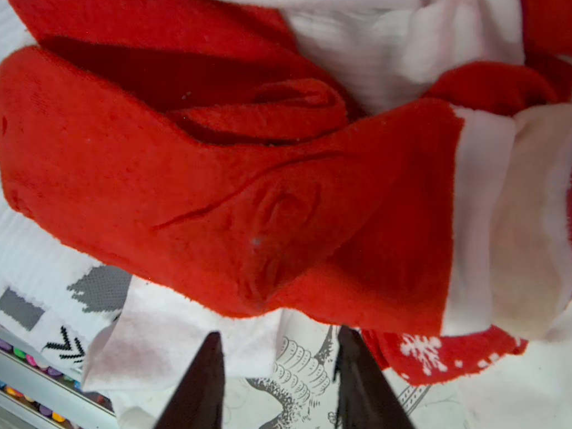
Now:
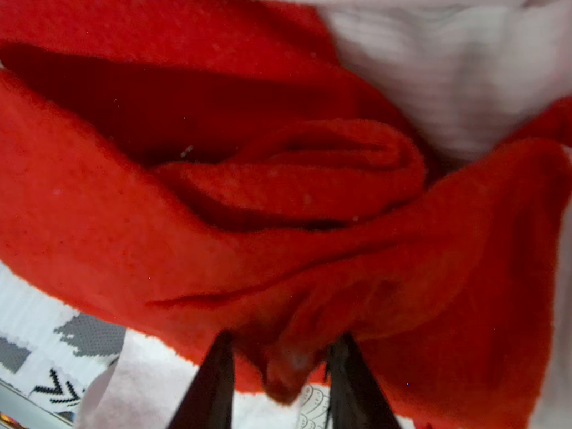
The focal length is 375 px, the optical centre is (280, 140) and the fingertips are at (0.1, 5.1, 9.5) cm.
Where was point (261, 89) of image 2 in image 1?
[239, 69]
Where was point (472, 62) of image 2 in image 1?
[391, 50]
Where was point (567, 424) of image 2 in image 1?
[469, 318]
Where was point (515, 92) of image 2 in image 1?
[417, 69]
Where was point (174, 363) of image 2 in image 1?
[170, 311]
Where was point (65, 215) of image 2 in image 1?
[92, 159]
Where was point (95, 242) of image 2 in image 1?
[116, 176]
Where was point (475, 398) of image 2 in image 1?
[399, 298]
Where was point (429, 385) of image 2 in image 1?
[365, 288]
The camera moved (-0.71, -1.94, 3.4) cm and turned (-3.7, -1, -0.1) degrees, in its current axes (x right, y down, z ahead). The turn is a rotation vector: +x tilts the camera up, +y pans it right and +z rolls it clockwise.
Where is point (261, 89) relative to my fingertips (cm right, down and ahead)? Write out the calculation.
In image 1: (239, 69)
Lens distortion: small, but non-square pixels can throw off triangulation
Depth by eye ≈ 9.5 cm
Right of the camera = (x - centre x) × depth / focal length = (261 - 280) × 9.5 / 375 = -0.5 cm
Down from the camera = (y - centre y) × depth / focal length = (89 - 140) × 9.5 / 375 = -1.3 cm
From the fingertips = (right, down, depth) - fingertips = (-0.5, -1.3, 9.5) - (0.1, 5.1, 9.5) = (-0.6, -6.4, 0.0) cm
Between the fingers? no
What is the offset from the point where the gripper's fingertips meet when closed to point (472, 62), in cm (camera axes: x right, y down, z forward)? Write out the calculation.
In image 1: (391, 50)
Lens distortion: small
Without the rotation = (391, 50) rotated by (3.7, 1, 0.1) degrees = (400, 24)
Shift in x = 400 - 472 = -72 px
Pixels from centre = 400 - 280 = 120 px
Depth = (focal length × move right - pixels from centre × move ahead) / shift = (375 × (-0.71) - 120 × 3.4) / (-72) = (-266.25 - 408) / (-72) = -674.25 / (-72) = 9.4 cm
Right of the camera = (x - centre x) × depth / focal length = (472 - 280) × 9.4 / 375 = 4.8 cm
Down from the camera = (y - centre y) × depth / focal length = (62 - 140) × 9.4 / 375 = -2.0 cm
From the fingertips = (right, down, depth) - fingertips = (4.8, -2.0, 9.4) - (0.1, 5.1, 9.5) = (4.7, -7.1, -0.1) cm
Between the fingers? no
